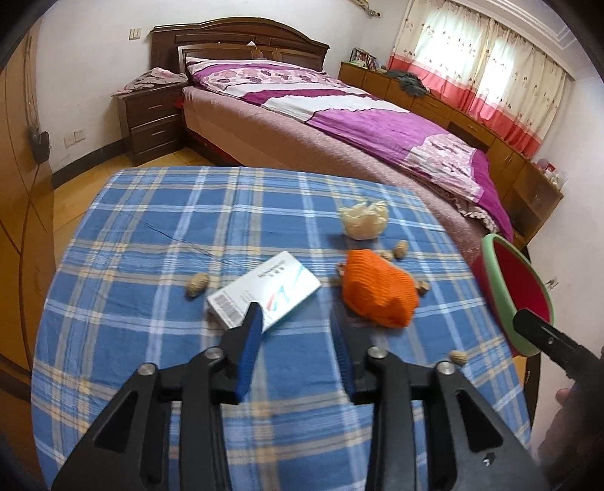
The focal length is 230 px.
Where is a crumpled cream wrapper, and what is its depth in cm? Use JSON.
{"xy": [364, 220], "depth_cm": 25.4}
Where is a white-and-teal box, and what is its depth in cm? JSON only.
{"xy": [264, 289], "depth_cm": 19.1}
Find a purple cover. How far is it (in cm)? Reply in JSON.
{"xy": [358, 124], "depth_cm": 81.4}
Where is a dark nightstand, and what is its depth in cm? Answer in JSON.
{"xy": [151, 117], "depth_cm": 110.0}
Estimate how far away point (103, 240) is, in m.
0.199
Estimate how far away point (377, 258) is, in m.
0.204
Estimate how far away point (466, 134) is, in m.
2.042
